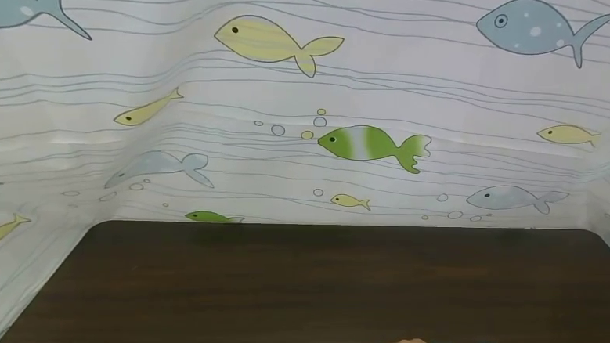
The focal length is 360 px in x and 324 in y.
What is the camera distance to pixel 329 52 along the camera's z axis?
1.536 ft

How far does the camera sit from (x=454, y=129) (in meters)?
0.520

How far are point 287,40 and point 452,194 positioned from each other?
36.4 centimetres

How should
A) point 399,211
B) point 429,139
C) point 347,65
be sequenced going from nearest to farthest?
point 347,65, point 429,139, point 399,211

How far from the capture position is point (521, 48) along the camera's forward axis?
17.51 inches

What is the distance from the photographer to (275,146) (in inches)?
22.90

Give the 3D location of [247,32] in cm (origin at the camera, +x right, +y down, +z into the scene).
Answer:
(-6.3, -17.7, 46.7)

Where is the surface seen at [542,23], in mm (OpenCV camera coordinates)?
(283, -198, 422)

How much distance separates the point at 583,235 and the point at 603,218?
97 mm

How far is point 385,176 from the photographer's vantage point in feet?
1.931

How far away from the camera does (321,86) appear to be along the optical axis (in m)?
0.509

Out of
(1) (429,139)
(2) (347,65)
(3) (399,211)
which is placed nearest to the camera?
(2) (347,65)

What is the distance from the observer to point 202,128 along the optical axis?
1.861 ft

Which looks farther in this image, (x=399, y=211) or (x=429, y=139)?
(x=399, y=211)

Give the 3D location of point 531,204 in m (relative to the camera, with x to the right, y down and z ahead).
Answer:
(0.398, 0.060, 0.583)

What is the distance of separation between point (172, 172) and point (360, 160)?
1.005 ft

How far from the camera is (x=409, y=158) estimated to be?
0.563 metres

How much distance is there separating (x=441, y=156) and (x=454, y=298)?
256 millimetres

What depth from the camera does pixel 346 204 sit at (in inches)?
25.02

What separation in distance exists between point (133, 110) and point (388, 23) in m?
0.327

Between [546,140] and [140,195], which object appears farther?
[140,195]

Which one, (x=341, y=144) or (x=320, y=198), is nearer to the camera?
(x=341, y=144)

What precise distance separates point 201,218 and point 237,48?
353 millimetres
